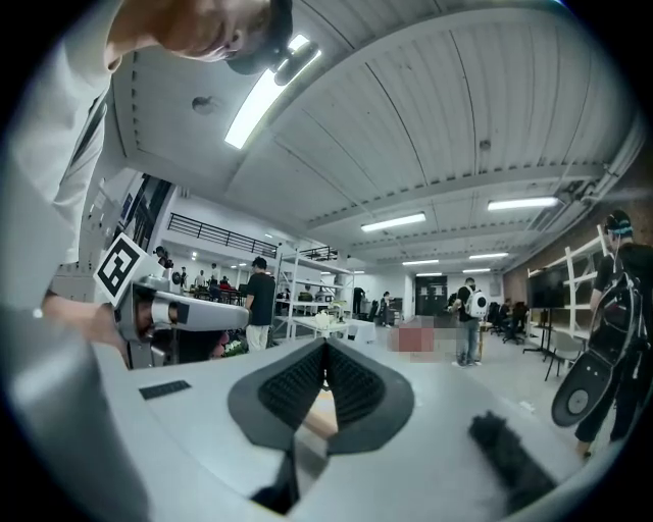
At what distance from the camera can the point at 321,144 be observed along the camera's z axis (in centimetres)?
162.7

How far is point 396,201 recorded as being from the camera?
2331 millimetres

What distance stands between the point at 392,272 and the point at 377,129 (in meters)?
5.286

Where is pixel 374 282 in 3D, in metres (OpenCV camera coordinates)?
(1.920, 0.876, 6.130)

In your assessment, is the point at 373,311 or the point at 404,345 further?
the point at 373,311

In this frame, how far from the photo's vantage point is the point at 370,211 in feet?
8.705

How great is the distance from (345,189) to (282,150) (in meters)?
1.143

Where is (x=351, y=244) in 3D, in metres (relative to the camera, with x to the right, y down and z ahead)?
(0.769, -0.584, 5.028)

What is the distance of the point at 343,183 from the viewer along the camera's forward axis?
7.596ft

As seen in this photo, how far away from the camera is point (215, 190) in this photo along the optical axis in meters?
2.254

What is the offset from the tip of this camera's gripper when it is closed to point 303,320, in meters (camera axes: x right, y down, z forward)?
(-0.410, 0.938, 2.352)

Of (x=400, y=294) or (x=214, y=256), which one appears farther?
(x=214, y=256)

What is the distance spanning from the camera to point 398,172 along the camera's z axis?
1924 millimetres

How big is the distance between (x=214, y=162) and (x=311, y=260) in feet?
8.006

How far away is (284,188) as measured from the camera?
2539 mm

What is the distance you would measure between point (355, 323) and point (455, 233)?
328.4 centimetres

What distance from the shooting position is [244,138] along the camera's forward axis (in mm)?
1136

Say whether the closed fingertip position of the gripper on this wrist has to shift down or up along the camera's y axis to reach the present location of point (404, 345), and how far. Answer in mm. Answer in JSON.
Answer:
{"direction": "down", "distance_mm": 1318}

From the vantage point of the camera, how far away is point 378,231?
12.889 ft

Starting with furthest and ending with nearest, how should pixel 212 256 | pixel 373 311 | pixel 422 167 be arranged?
pixel 212 256 > pixel 373 311 > pixel 422 167

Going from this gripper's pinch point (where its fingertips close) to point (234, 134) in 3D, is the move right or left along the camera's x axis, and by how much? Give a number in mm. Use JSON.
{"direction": "left", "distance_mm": 894}

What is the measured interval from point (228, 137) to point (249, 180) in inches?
52.61

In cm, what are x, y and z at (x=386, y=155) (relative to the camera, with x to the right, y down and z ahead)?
(74.5, -137.2, 167.5)

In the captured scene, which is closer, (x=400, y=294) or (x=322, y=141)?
(x=322, y=141)

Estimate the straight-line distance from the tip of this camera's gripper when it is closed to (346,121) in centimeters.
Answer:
197.4

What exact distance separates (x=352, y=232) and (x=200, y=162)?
3735 mm

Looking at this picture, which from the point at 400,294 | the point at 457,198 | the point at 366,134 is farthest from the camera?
the point at 400,294
